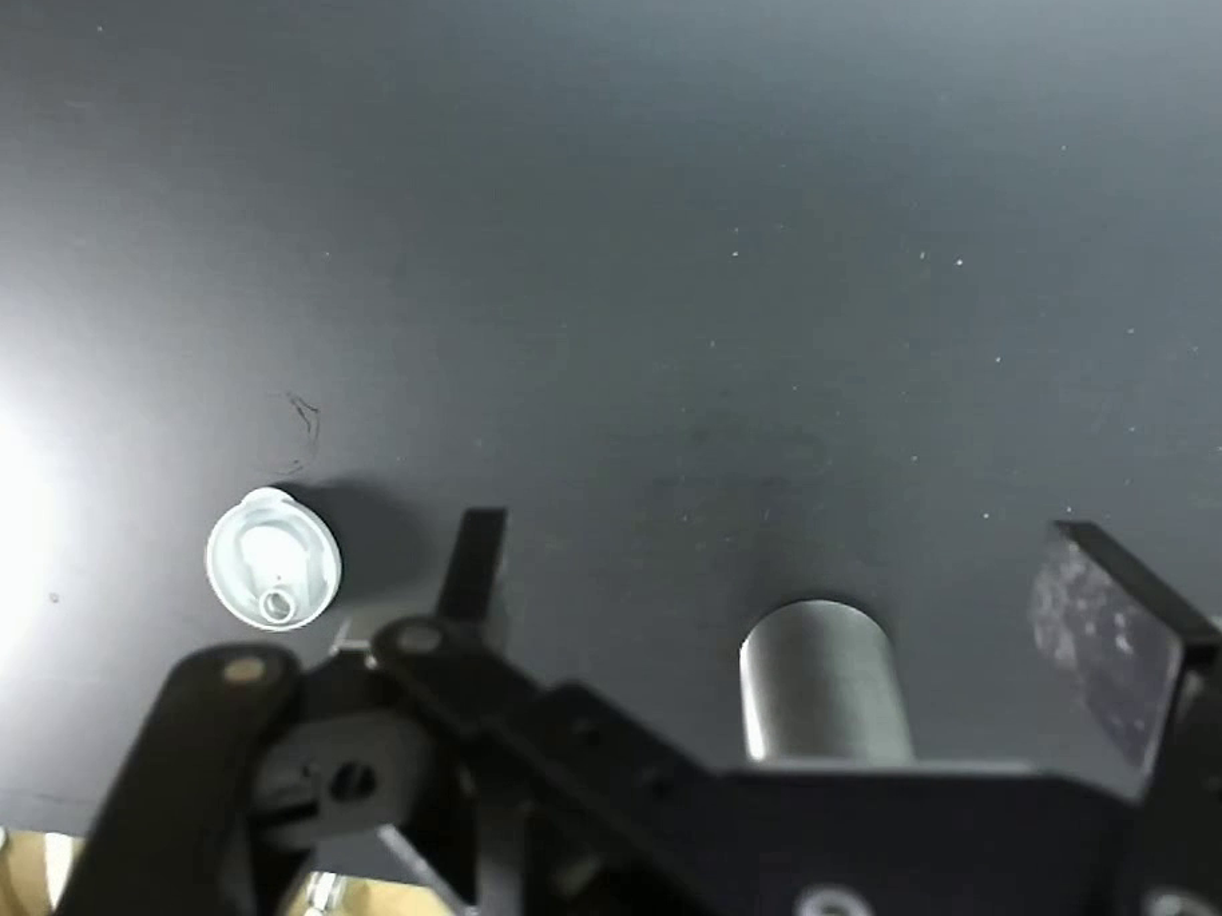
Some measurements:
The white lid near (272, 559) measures 0.089 m across.
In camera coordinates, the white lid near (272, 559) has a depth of 0.626 m.
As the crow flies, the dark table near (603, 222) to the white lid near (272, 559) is 0.299 m.
